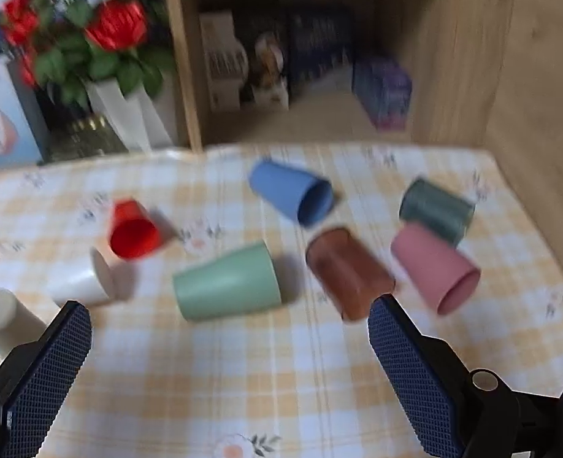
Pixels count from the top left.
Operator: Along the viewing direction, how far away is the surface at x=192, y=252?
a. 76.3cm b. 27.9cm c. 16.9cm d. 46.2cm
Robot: d
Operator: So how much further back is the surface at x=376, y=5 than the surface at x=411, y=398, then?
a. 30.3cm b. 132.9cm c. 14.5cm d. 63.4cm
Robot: d
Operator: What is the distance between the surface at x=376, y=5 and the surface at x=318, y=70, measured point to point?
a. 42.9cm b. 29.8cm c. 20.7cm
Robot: c
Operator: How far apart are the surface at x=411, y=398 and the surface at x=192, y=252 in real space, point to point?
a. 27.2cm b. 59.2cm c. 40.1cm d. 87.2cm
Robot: c
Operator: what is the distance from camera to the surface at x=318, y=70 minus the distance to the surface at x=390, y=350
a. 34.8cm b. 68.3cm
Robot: b
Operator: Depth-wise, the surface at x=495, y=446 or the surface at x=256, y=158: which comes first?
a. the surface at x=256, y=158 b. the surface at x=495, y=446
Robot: b
